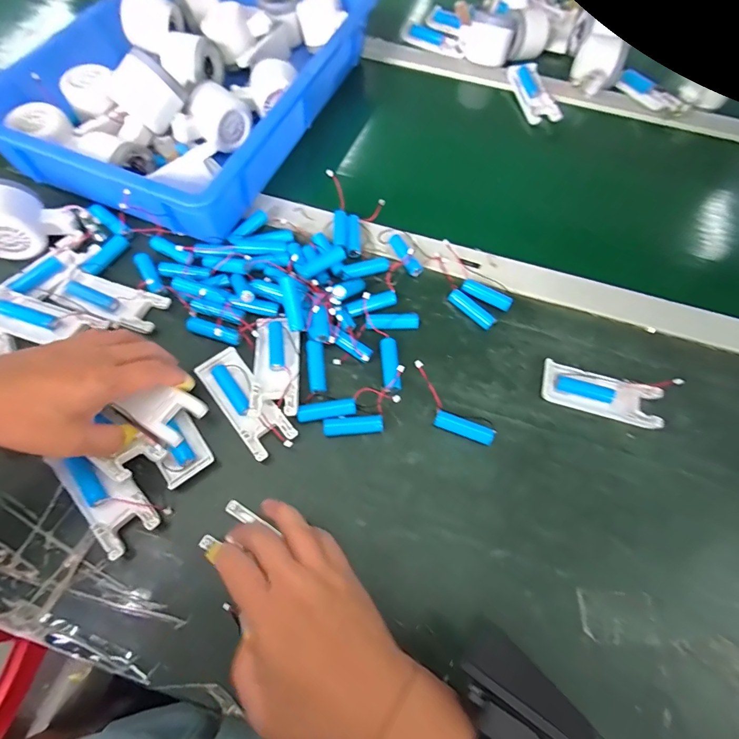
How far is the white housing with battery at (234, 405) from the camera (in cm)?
35.6
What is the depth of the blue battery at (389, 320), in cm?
40.2
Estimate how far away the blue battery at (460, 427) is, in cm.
36.1
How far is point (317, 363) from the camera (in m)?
0.374
